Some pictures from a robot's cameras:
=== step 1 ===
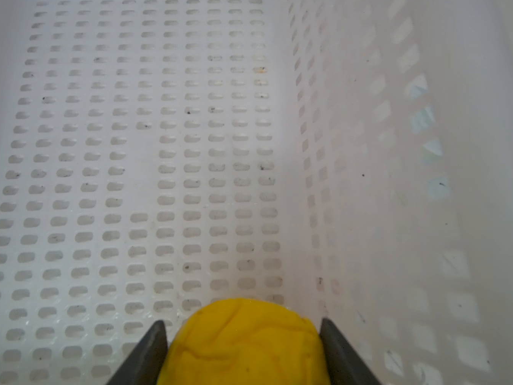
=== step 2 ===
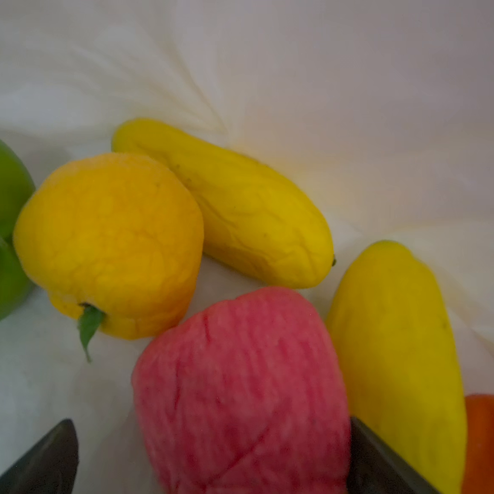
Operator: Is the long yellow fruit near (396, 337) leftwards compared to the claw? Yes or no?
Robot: no
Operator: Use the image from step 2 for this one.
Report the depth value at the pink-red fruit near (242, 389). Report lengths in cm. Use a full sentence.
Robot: Relative to the camera, the pink-red fruit near (242, 389) sits at a depth of 7.3 cm.
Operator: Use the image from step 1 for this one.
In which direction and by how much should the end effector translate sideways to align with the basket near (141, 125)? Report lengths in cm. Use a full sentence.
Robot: With respect to the gripper tips, the lateral displacement of the basket near (141, 125) is 6.4 cm to the left.
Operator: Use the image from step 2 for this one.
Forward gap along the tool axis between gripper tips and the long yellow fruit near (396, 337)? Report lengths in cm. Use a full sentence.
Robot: Along the tool axis, the long yellow fruit near (396, 337) sits beyond the tool tip by 2.5 cm.
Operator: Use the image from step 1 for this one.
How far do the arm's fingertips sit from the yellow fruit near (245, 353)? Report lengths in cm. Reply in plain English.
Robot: Straight-line range from the fingertips to the yellow fruit near (245, 353): 2.4 cm.
